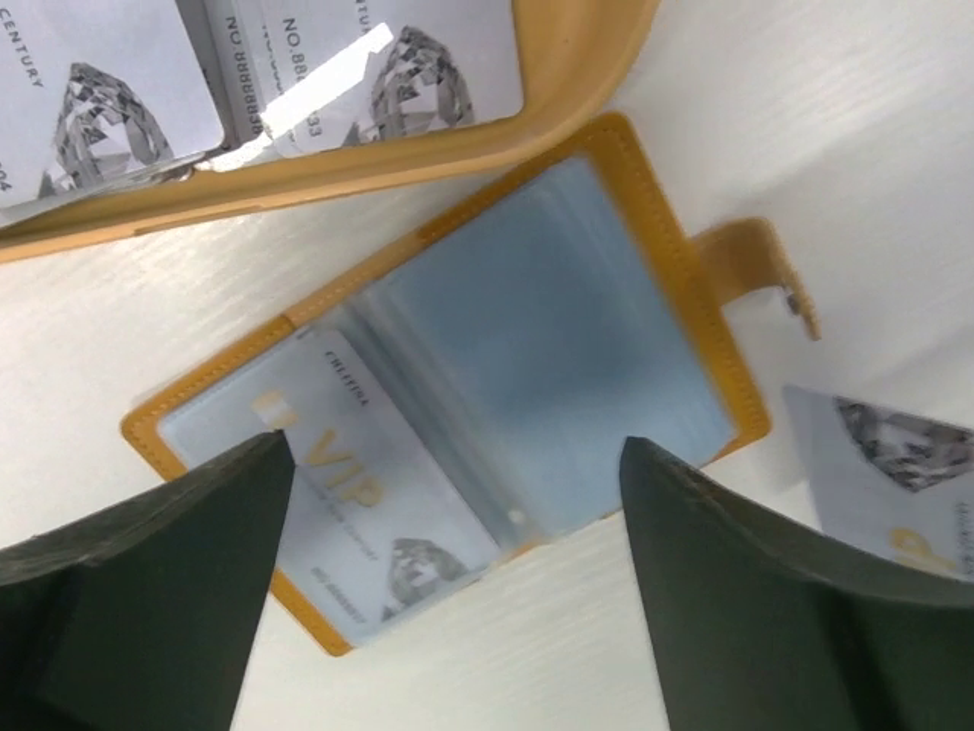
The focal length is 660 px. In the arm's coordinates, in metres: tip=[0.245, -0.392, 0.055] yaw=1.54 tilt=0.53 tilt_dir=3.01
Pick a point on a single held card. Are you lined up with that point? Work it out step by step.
Single held card: at (942, 488)
Spot straight below the gripper: (454, 392)
Error right in the picture ~ 0.088 m
Error up in the picture ~ 0.007 m (as if seen from straight overhead; perspective puts the point's pixel below the landing spot)
Picture right, in the arm's axes = (cos(yaw), sin(yaw)) = (cos(1.54), sin(1.54)) = (0.031, 1.000)
Picture up, in the arm's axes = (-sin(yaw), cos(yaw)) = (-1.000, 0.031)
Move = error right * picture right + error up * picture up = 0.088 * (0.031, 1.000) + 0.007 * (-1.000, 0.031) = (-0.004, 0.088) m
Goal = tip + move = (0.245, -0.392) + (-0.004, 0.088) = (0.241, -0.304) m
Length of the move = sqrt((-0.004)**2 + 0.088**2) = 0.088 m
Lined up (within 0.02 m)? 0.088 >= 0.02, so no
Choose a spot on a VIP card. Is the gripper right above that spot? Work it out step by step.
VIP card: at (379, 510)
Spot straight below the gripper: (454, 392)
Error right in the picture ~ -0.023 m
Error up in the picture ~ -0.038 m
Picture right, in the arm's axes = (cos(yaw), sin(yaw)) = (cos(1.54), sin(1.54)) = (0.031, 1.000)
Picture up, in the arm's axes = (-sin(yaw), cos(yaw)) = (-1.000, 0.031)
Move = error right * picture right + error up * picture up = -0.023 * (0.031, 1.000) + (-0.038) * (-1.000, 0.031) = (0.037, -0.024) m
Goal = tip + move = (0.245, -0.392) + (0.037, -0.024) = (0.282, -0.416) m
Length of the move = sqrt(0.037**2 + (-0.024)**2) = 0.044 m
Lined up (within 0.02 m)? 0.044 >= 0.02, so no
